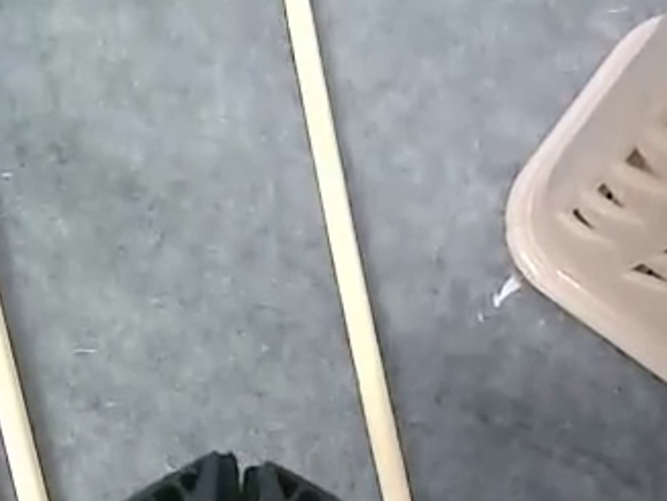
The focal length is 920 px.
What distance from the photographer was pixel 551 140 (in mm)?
207

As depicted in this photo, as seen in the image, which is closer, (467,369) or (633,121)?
(633,121)

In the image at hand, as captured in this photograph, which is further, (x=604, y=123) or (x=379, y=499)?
(x=379, y=499)

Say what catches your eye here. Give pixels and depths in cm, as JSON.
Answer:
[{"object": "single chopstick", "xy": [340, 234], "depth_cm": 20.2}]

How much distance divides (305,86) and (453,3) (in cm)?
3.9

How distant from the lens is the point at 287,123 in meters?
0.21

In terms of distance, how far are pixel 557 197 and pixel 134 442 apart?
0.10 meters

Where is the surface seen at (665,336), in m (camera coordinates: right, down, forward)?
(0.066, 0.017, 0.185)

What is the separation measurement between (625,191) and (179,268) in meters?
0.10

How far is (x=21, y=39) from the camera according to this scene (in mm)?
213

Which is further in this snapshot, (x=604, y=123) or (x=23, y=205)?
(x=23, y=205)

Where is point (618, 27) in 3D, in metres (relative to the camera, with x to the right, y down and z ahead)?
(0.065, -0.050, 0.217)

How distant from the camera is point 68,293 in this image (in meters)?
0.20

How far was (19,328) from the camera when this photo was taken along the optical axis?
7.78 inches

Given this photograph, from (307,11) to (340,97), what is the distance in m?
0.02

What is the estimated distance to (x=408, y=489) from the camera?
18.9 centimetres

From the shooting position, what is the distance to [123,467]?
19.1 cm

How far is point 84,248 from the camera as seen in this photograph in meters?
0.20
